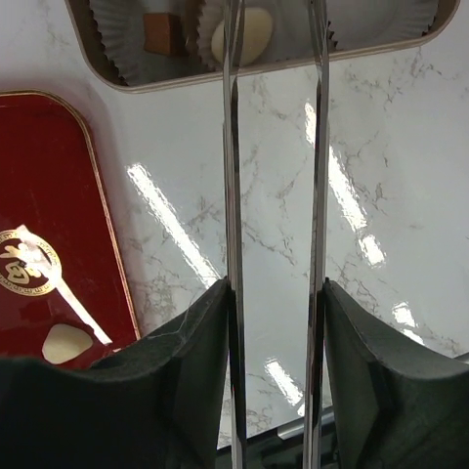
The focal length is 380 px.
Q: I want to add a text label beside the gold emblem on its side facing the gripper. Should it go to the left or right of the gold emblem?
A: right
Q: When adding a border on one side to centre the gold emblem, which side is left without a border, left or right?
A: right
